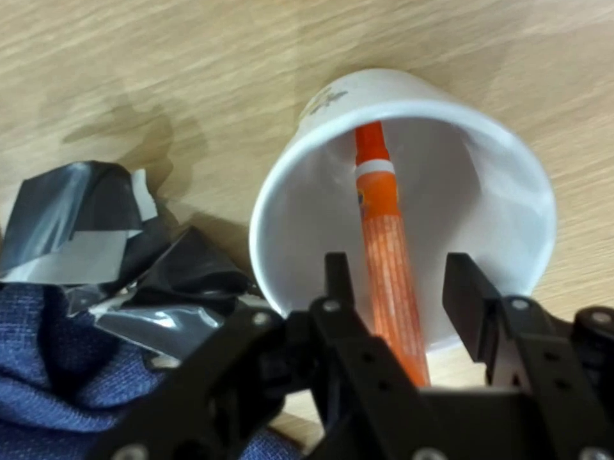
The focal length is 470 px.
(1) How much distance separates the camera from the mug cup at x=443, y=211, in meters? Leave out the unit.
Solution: 0.203
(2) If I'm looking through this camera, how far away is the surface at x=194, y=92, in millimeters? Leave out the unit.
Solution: 206
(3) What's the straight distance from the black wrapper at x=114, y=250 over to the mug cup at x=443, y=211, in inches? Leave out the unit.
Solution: 5.5
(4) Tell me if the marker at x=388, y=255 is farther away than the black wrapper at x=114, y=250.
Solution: No
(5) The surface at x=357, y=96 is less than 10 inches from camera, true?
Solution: Yes
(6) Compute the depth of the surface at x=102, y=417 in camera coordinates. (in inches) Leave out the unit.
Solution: 10.4
